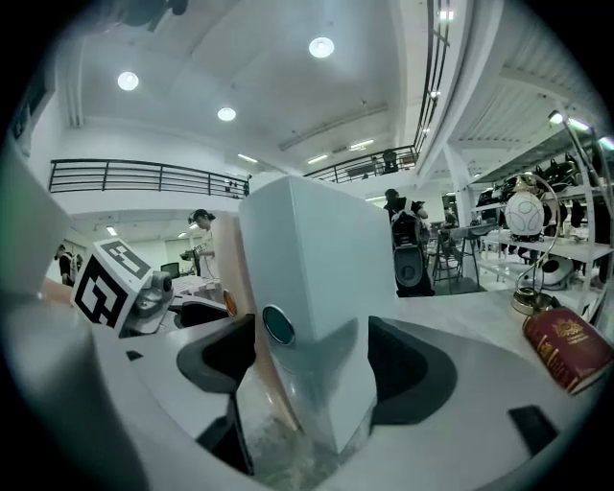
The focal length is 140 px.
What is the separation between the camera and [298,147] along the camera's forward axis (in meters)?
6.696

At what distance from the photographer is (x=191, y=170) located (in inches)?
129.16

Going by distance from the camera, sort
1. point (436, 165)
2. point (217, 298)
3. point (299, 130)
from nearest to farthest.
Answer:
point (217, 298) < point (436, 165) < point (299, 130)

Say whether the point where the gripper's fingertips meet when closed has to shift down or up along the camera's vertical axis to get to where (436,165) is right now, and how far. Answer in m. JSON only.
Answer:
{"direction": "up", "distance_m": 2.005}

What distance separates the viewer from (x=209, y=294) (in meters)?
1.278

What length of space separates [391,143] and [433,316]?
9.273m

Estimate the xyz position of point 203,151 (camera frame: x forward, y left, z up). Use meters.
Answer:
(3.783, 3.694, 3.335)

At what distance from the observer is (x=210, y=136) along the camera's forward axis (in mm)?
3884

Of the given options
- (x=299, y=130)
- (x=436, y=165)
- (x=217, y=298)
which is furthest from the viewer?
(x=299, y=130)

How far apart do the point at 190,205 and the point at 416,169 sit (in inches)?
262.76

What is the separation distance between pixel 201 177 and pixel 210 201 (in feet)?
2.732

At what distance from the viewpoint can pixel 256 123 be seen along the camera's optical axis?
15.192 ft

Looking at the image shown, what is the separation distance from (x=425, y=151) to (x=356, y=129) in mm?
4683

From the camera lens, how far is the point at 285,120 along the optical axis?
4851 mm

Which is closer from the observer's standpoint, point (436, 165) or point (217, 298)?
point (217, 298)

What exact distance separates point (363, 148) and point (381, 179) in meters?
3.802

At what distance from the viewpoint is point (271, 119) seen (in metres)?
4.642

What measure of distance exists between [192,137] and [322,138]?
18.632ft

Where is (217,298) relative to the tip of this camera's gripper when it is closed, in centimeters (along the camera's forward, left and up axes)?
(120.6, 96.7, -48.6)

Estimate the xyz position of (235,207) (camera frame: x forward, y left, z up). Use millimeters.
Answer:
(4538, 2569, 1357)

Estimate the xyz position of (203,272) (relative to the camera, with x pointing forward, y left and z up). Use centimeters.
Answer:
(176.3, 151.1, -36.4)

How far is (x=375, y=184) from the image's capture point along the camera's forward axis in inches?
177.61

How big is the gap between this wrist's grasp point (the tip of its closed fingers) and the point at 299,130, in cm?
772.0

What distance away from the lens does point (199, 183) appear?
3.600 metres

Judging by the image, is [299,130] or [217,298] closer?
[217,298]
